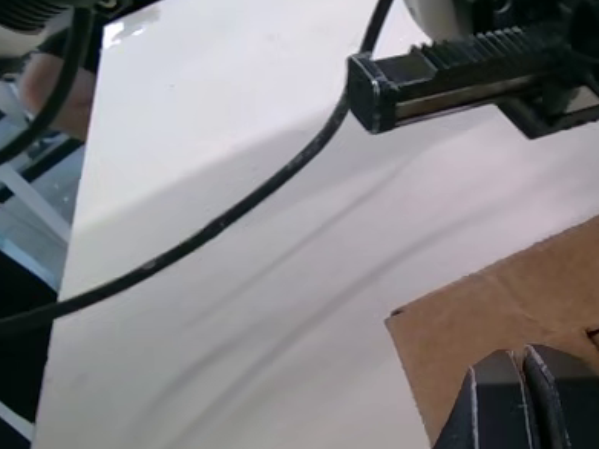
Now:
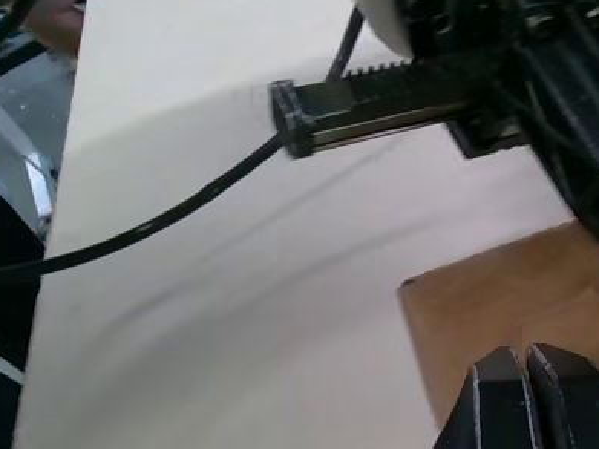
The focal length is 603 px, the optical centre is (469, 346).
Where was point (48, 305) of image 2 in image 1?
[54, 378]
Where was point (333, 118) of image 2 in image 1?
moved
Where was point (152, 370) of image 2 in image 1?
[156, 429]
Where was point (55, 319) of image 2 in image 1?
[64, 388]
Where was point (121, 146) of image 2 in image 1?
[127, 213]
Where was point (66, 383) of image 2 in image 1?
out of view
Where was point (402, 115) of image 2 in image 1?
moved
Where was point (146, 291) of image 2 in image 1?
[149, 351]
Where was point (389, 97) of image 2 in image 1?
moved
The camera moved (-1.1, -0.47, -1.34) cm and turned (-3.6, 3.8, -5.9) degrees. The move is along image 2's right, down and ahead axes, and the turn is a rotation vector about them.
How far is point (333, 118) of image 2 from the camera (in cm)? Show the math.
Same point in image 1: it moved, so can't triangulate
Depth ≈ 12.1 cm
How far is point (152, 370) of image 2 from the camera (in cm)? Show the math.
Same point in image 1: (156, 429)
Lens distortion: small
Corrected for the turn = (156, 429) rotated by (3.6, -3.8, 5.9) degrees = (100, 357)
Shift in x = 100 - 152 = -52 px
Pixels from centre = 100 - 469 = -369 px
Depth = (focal length · move right - pixels from centre · move ahead) / shift = (603 · (-1.1) - (-369) · (-1.34)) / (-52) = (-663.3 - 494.46) / (-52) = -1157.76 / (-52) = 22.3 cm
